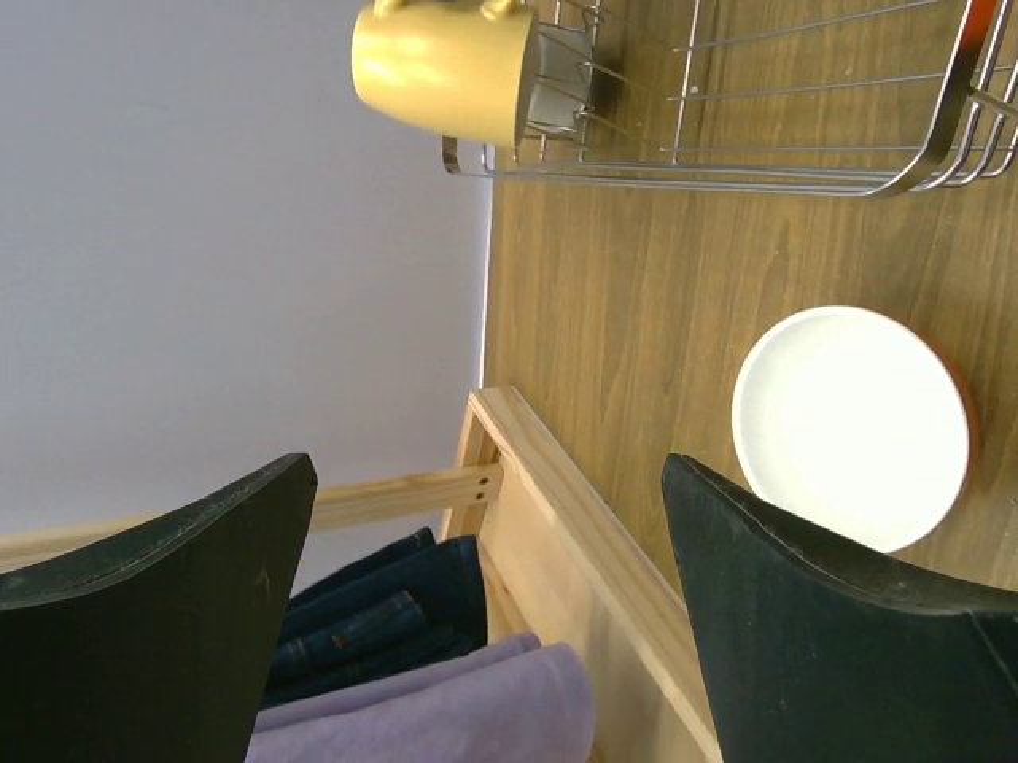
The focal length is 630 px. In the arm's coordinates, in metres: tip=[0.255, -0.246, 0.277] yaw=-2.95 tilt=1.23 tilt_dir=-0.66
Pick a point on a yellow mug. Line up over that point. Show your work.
Yellow mug: pixel (447, 67)
Going straight down, the gripper lands at: (950, 411)
Offset right in the image ≈ -0.212 m
Offset up in the image ≈ 0.184 m
Image right, in the arm's axes = (cos(yaw), sin(yaw)) = (cos(-2.95), sin(-2.95)) = (-0.982, -0.190)
Image up, in the arm's axes = (-sin(yaw), cos(yaw)) = (0.190, -0.982)
Move = offset right * image right + offset up * image up = -0.212 * (-0.982, -0.190) + 0.184 * (0.190, -0.982) = (0.243, -0.140) m
New position = tip + move = (0.255, -0.246) + (0.243, -0.140) = (0.498, -0.386) m
Length of the move = sqrt(0.243^2 + (-0.140)^2) = 0.280 m
Lined up already (within 0.02 m)? 0.280 >= 0.02, so no
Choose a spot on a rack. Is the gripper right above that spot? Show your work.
Rack: pixel (520, 469)
Going straight down, the gripper lands at: (950, 411)
Offset right in the image ≈ -0.361 m
Offset up in the image ≈ -0.094 m
Image right, in the arm's axes = (cos(yaw), sin(yaw)) = (cos(-2.95), sin(-2.95)) = (-0.982, -0.190)
Image up, in the arm's axes = (-sin(yaw), cos(yaw)) = (0.190, -0.982)
Move = offset right * image right + offset up * image up = -0.361 * (-0.982, -0.190) + (-0.094) * (0.190, -0.982) = (0.337, 0.161) m
New position = tip + move = (0.255, -0.246) + (0.337, 0.161) = (0.592, -0.085) m
Length of the move = sqrt(0.337^2 + 0.161^2) = 0.373 m
Lined up (within 0.02 m)? 0.373 >= 0.02, so no
